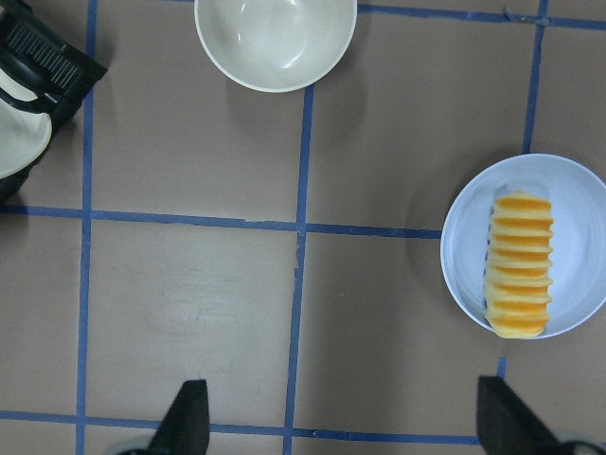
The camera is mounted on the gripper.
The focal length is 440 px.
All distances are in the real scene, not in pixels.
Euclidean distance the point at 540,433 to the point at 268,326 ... 0.408m
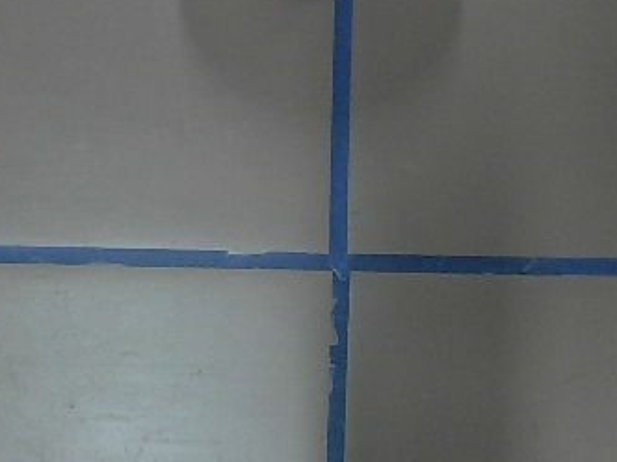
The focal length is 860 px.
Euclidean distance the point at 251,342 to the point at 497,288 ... 0.140m
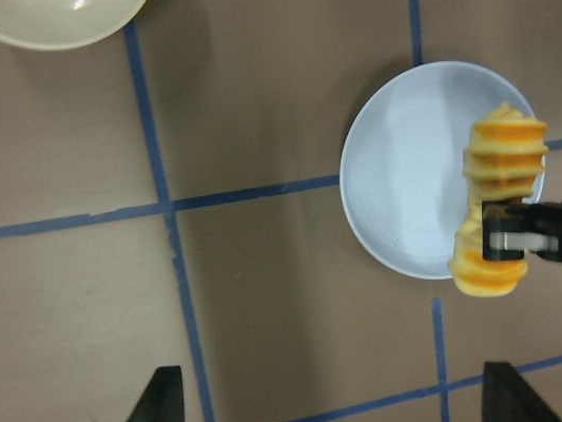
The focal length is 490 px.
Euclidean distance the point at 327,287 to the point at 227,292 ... 0.095m
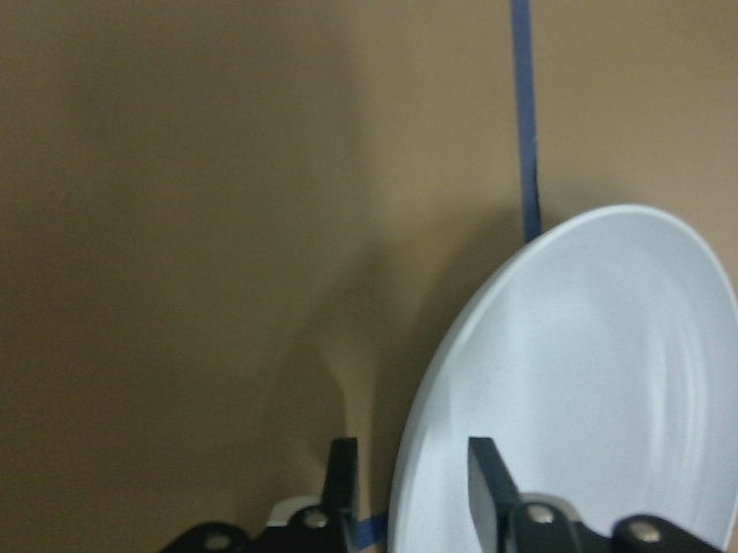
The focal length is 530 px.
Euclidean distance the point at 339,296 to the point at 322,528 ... 0.071m
